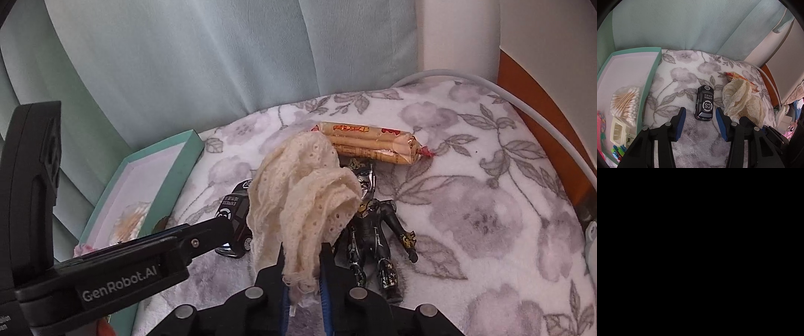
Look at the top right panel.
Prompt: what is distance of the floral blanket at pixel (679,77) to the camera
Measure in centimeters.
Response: 17.8 centimeters

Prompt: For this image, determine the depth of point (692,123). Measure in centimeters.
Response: 13.5 centimeters

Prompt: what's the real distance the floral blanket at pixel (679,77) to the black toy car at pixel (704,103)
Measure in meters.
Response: 0.087 meters

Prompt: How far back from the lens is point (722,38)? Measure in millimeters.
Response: 193 millimeters

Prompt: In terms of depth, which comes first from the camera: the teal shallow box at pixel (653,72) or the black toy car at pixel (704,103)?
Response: the black toy car

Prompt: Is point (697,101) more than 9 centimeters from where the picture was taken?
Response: yes

